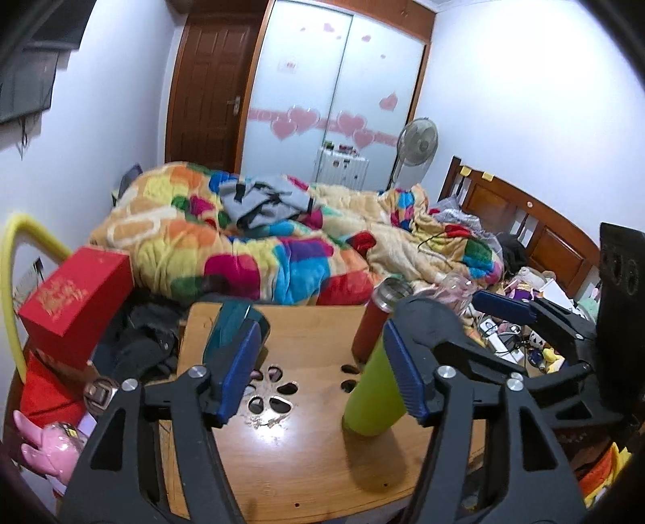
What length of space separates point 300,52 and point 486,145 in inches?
64.72

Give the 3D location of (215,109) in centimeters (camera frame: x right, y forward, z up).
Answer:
(-114.0, 210.2, 161.0)

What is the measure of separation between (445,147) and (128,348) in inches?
87.45

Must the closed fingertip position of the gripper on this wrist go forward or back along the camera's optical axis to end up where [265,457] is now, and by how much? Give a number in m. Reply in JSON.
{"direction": "forward", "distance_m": 0.064}

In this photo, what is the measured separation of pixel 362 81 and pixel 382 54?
373 mm

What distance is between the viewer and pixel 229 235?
30.28 inches

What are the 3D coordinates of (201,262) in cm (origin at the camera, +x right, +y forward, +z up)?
(-27.2, 50.9, -0.4)

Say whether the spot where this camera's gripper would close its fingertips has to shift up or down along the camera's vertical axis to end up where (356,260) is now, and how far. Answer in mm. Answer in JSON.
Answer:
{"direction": "up", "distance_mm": 34}

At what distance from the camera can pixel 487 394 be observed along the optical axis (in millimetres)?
74

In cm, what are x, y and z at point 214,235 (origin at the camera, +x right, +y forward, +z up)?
(-26.5, 56.5, 6.0)

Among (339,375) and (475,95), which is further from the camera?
(475,95)

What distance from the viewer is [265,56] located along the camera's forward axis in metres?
1.492

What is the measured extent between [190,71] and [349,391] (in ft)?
9.801

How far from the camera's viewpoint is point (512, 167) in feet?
3.633

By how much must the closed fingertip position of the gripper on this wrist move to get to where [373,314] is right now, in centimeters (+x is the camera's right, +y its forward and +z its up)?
(6.4, 17.2, -3.3)

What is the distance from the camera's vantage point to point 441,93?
5.331ft

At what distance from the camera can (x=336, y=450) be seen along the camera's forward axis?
0.216 meters

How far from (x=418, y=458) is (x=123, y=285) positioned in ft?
1.986

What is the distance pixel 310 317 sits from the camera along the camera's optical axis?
0.407m

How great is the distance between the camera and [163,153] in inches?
85.07

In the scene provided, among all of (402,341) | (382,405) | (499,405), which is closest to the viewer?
(499,405)

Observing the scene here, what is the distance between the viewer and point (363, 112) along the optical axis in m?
1.959

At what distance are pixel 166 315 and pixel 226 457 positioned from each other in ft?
1.304

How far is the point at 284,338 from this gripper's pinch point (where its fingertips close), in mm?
245

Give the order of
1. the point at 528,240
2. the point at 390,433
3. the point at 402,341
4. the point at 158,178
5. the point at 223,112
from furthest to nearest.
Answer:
the point at 223,112, the point at 528,240, the point at 158,178, the point at 390,433, the point at 402,341

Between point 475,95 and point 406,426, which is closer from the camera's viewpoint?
point 406,426

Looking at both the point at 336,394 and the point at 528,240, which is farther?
the point at 528,240
